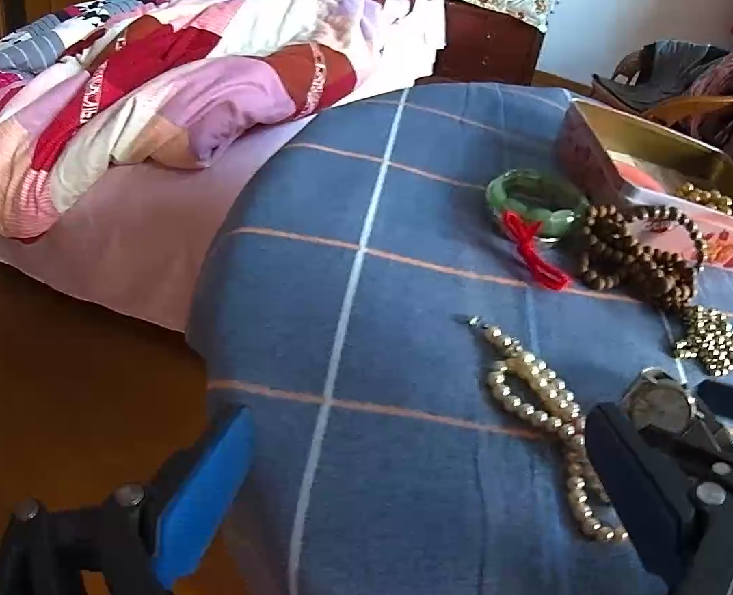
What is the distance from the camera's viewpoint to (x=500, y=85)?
38.2cm

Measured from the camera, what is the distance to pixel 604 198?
234mm

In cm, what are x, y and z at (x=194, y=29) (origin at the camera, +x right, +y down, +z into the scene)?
(-35.3, -51.3, 64.5)

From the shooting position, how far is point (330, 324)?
177 mm

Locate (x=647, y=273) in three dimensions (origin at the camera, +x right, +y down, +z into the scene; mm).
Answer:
(160, -13, 201)

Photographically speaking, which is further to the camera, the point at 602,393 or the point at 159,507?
the point at 602,393

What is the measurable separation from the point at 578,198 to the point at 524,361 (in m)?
0.132

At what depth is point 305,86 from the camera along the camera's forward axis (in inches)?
22.04

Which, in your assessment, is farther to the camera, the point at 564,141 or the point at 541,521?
the point at 564,141

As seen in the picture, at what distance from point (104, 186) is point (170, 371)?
0.396 metres

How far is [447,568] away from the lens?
113 mm

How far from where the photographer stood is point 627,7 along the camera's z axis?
1580 mm

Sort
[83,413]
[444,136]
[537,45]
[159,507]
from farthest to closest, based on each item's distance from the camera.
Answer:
[537,45], [83,413], [444,136], [159,507]

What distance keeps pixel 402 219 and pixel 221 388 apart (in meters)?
0.135

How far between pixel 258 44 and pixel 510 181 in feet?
2.136

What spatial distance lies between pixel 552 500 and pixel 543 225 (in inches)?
6.07

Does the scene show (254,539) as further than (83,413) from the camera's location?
No

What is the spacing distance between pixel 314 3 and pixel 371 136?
2.280ft

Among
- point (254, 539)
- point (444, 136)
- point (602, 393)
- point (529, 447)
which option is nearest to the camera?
point (254, 539)

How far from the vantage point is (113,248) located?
591 millimetres

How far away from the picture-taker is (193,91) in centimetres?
47.4

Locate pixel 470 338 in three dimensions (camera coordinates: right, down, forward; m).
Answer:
(0.046, 0.018, 0.181)

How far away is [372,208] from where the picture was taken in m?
0.235
